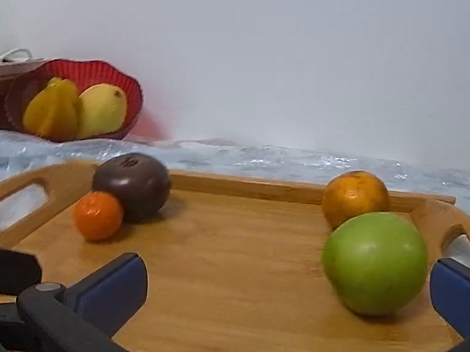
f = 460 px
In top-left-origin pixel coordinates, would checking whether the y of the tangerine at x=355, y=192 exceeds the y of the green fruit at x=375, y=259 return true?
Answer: No
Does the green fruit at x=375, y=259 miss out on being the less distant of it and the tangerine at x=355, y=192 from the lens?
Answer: No
